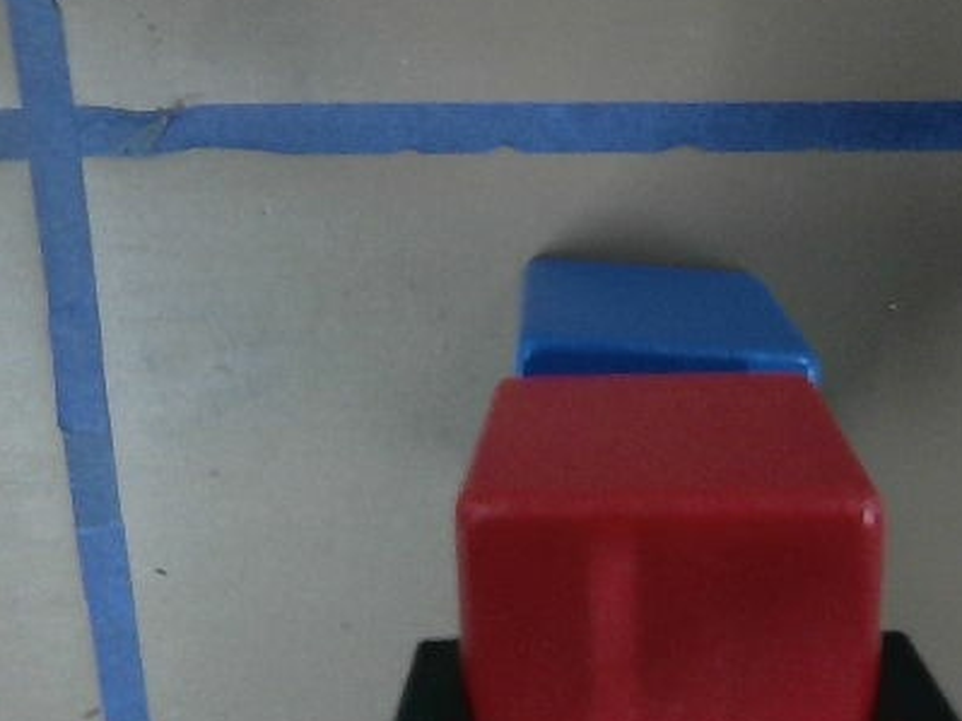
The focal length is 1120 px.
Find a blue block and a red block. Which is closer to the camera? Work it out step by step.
Blue block: at (596, 317), depth ≈ 19.3 cm
Red block: at (671, 534), depth ≈ 12.6 cm
Comparison: 12.6 < 19.3
Answer: red block
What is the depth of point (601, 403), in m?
0.154
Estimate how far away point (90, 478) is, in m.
0.235
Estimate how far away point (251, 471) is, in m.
0.236
